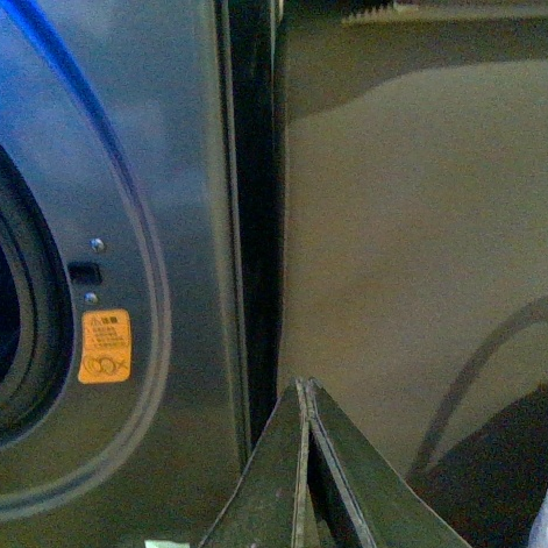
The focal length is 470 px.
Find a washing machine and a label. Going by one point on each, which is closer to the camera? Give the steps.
Washing machine: pixel (183, 233), depth ≈ 25.2 cm
Label: pixel (105, 346), depth ≈ 30.5 cm
Depths: 25.2 < 30.5
Closer to the camera: washing machine
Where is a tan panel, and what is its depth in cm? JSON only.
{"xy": [439, 233], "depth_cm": 26.3}
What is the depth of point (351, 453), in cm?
7.6
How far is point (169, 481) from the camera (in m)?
0.369
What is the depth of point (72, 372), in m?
0.323
